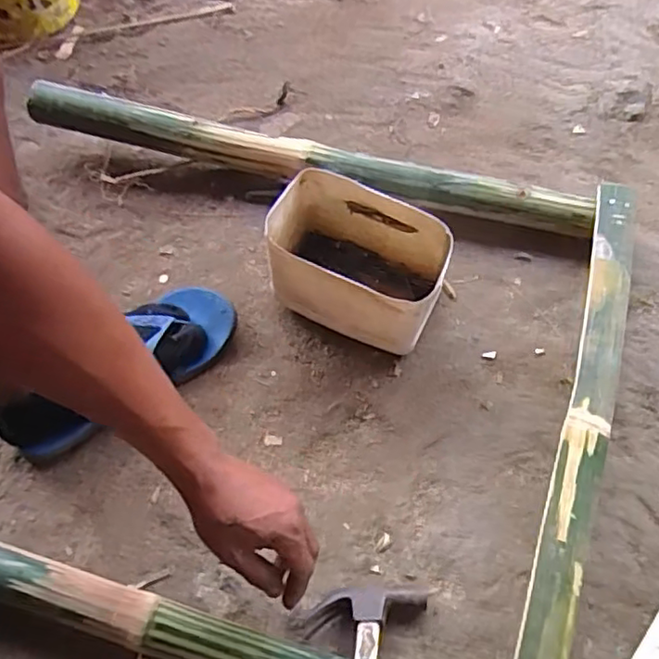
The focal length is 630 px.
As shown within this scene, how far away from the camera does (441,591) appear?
58.5 cm

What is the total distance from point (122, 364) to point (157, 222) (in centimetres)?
44.1

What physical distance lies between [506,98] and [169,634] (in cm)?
76.2

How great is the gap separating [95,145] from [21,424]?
1.363ft

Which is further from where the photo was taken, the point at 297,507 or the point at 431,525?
the point at 431,525

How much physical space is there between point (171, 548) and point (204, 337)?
0.741 feet

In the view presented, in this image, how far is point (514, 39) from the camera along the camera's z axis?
0.911 meters

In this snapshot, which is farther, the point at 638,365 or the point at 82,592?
the point at 638,365

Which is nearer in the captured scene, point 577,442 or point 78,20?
point 577,442

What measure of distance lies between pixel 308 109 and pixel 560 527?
0.625m

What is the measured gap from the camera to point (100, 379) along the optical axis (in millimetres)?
402

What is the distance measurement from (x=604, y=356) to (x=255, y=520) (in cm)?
37.3

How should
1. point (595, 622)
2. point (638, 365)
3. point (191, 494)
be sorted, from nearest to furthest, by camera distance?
1. point (191, 494)
2. point (595, 622)
3. point (638, 365)

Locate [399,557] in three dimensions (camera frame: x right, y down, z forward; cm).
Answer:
(6.8, 22.2, 60.4)

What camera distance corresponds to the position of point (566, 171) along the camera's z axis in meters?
0.794

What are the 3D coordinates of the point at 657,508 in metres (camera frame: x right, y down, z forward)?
(0.320, 0.174, 0.594)

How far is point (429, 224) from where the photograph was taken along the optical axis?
63.4 centimetres

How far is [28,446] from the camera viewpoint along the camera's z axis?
2.217 ft

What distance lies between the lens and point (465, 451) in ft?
2.128

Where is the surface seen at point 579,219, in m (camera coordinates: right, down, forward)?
(0.288, -0.127, 0.708)

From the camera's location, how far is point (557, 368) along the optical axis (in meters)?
0.676

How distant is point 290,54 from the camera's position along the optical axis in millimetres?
938

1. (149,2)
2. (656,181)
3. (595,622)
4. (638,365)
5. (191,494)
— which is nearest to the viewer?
(191,494)
